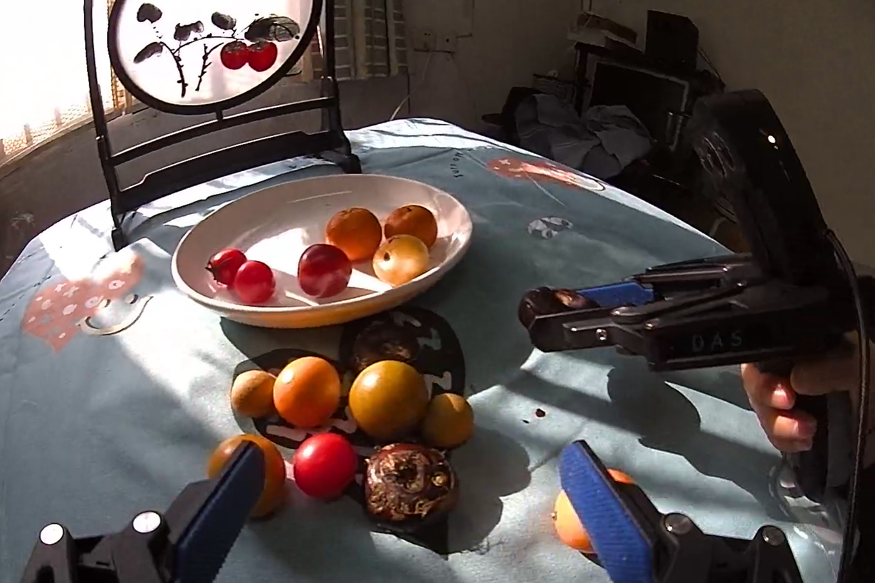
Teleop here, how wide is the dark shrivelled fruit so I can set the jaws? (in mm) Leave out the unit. 40
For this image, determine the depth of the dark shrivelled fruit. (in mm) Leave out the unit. 154
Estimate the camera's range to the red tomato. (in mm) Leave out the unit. 158
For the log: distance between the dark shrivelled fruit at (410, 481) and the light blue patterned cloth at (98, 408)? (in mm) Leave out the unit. 212
